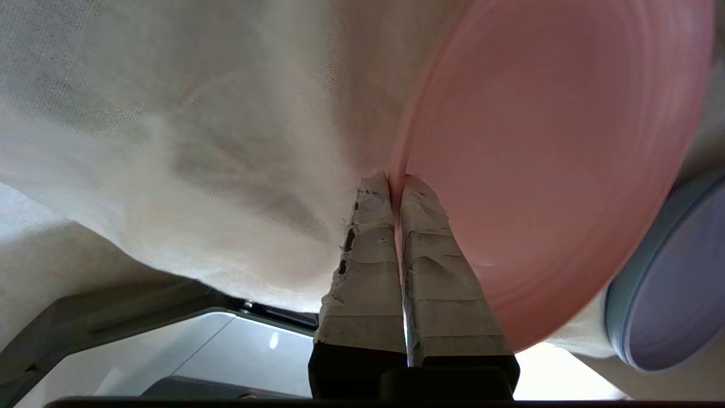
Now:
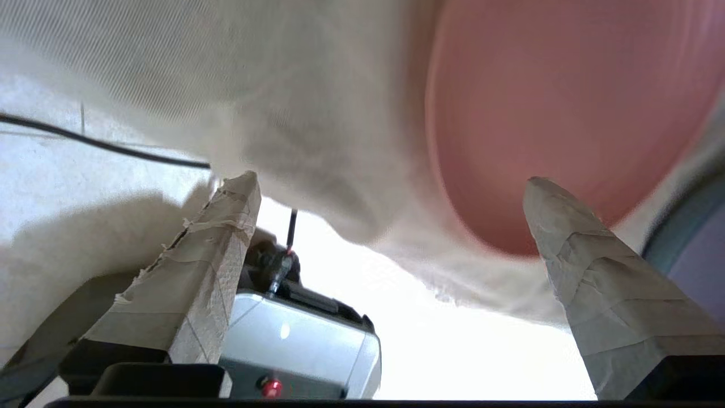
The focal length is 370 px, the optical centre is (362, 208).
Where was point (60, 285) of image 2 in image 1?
[25, 307]
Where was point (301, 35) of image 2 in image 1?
[230, 42]
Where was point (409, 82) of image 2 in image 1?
[354, 90]
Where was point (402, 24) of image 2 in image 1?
[342, 29]
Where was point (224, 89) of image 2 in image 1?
[148, 101]
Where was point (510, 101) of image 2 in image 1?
[467, 107]
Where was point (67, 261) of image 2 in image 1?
[33, 281]
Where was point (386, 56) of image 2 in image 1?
[326, 63]
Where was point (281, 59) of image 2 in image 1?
[210, 68]
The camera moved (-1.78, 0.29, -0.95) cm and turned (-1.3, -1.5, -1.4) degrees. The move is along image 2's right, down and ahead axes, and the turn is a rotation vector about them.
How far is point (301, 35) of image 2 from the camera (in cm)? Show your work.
In image 1: (230, 42)
Lens distortion: small
With the camera's turn undone = (230, 42) rotated by (1.3, 1.5, 1.4) degrees = (244, 30)
Parallax in x = 244 - 301 = -57 px
Pixels from centre = 244 - 362 = -118 px
Depth = (focal length * move right - pixels from centre * move ahead) / parallax = (370 * (-1.78) - (-118) * (-0.95)) / (-57) = (-658.6 - 112.1) / (-57) = -770.7 / (-57) = 13.5 cm
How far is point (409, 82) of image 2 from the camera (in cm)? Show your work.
In image 1: (354, 90)
Lens distortion: small
With the camera's turn undone = (354, 90) rotated by (1.3, 1.5, 1.4) degrees = (367, 81)
Parallax in x = 367 - 409 = -42 px
Pixels from centre = 367 - 362 = 5 px
Depth = (focal length * move right - pixels from centre * move ahead) / parallax = (370 * (-1.78) - 5 * (-0.95)) / (-42) = (-658.6 - (-4.75)) / (-42) = -653.85 / (-42) = 15.6 cm
